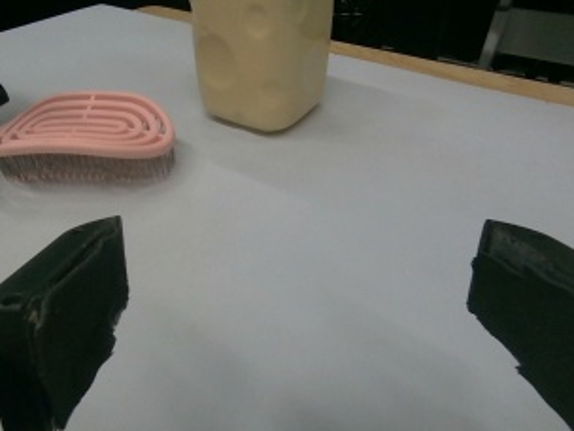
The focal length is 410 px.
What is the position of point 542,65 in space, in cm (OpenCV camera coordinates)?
(89.2, -52.6, 150.2)

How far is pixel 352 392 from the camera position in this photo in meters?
0.161

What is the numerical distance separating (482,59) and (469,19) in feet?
0.492

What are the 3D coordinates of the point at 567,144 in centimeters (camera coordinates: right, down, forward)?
(19.8, -5.0, 30.5)

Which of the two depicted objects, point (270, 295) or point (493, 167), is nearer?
point (270, 295)

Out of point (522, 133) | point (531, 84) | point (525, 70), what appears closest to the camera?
point (522, 133)

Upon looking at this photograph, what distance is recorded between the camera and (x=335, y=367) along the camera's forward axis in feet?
0.553

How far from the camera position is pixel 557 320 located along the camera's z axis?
73 mm

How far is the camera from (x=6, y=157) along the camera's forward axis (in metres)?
0.241

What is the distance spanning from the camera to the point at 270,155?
28.8cm

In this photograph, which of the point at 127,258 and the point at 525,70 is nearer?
the point at 127,258

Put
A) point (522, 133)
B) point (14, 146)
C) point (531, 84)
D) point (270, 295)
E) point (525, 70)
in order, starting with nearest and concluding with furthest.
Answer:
point (270, 295) < point (14, 146) < point (522, 133) < point (531, 84) < point (525, 70)

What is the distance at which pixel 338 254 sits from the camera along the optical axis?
218 millimetres

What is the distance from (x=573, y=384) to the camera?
0.230 feet

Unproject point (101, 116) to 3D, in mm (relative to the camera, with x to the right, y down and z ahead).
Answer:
(-123, -65, 262)

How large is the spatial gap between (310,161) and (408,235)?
0.288ft

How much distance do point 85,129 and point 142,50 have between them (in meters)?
0.242

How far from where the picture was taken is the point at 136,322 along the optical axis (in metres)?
0.181

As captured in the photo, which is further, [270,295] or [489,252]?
[270,295]

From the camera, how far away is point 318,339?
0.178m

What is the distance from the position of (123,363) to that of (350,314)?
0.329ft

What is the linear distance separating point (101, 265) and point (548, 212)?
9.91 inches

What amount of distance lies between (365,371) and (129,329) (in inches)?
4.05
